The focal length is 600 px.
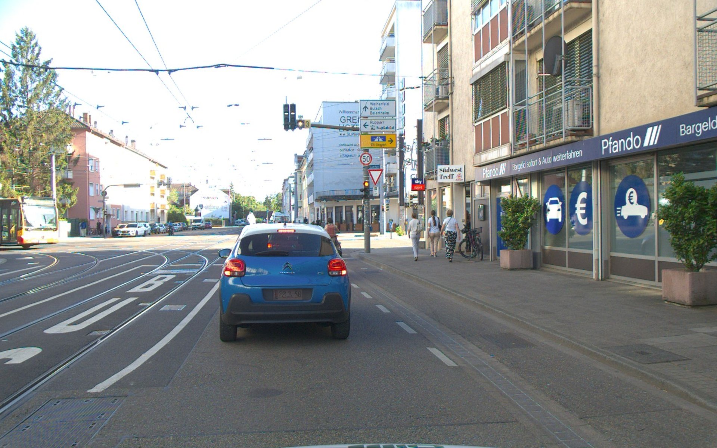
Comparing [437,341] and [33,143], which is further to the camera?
[33,143]

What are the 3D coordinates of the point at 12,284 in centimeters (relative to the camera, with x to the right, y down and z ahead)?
(-880, 154, 1509)

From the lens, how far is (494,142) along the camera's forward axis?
1773 cm

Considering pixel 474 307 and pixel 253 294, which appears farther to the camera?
pixel 474 307

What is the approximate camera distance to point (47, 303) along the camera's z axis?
11264 millimetres

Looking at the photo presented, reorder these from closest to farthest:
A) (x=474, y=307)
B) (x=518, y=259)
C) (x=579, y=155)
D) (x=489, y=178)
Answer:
1. (x=474, y=307)
2. (x=579, y=155)
3. (x=518, y=259)
4. (x=489, y=178)

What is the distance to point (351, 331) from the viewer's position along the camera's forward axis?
7.80 m

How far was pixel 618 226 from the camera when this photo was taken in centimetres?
1293

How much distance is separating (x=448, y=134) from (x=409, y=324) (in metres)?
16.3

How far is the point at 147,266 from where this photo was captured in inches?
812

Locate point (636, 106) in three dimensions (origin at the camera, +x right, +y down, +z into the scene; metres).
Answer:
(5.32, -2.13, 11.79)

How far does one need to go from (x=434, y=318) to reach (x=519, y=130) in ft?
25.9

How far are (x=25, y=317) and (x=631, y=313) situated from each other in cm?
941

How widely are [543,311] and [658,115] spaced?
4468mm

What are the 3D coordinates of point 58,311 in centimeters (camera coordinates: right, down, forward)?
(-535, 152, 1055)

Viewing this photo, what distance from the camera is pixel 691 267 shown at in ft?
31.4

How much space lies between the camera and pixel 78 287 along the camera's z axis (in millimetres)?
14223

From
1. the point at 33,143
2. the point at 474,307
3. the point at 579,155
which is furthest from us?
the point at 33,143

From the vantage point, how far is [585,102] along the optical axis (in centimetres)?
1344

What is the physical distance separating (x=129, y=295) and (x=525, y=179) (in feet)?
35.9

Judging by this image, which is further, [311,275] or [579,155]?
[579,155]

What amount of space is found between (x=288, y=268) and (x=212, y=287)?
7.36m

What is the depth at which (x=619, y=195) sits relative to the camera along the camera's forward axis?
41.1ft
